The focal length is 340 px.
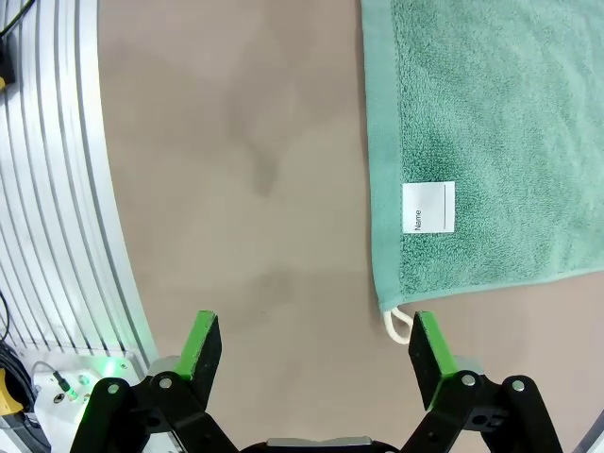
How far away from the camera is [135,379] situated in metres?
0.407

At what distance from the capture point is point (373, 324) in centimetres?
22.6

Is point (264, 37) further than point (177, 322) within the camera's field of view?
No

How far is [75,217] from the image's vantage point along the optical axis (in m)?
0.330

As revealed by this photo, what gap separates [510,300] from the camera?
22.6 cm

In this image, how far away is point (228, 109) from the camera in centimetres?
17.1

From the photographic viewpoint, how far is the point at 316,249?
20.4 centimetres

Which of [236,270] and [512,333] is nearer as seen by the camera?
[236,270]

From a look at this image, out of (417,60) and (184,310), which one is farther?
(184,310)

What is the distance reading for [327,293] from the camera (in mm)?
215

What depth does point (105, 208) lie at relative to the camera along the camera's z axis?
1.080 ft

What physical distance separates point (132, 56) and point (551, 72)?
0.850ft

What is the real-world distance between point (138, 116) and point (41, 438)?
687 mm

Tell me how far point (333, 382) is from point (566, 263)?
212 millimetres

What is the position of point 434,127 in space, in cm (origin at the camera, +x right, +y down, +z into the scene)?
(7.4, -6.0, 17.8)

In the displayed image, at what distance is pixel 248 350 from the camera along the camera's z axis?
0.230 metres

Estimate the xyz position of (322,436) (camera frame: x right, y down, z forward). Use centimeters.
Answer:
(1.7, 18.3, 27.2)

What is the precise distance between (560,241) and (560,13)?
0.554 feet

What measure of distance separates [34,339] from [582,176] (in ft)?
2.266

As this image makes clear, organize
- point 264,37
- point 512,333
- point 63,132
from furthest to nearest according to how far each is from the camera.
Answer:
point 63,132 > point 512,333 > point 264,37

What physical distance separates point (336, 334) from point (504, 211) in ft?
0.464

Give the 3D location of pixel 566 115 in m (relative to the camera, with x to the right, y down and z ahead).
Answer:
(0.181, -0.082, 0.175)

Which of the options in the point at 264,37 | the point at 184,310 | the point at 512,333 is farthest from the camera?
the point at 512,333
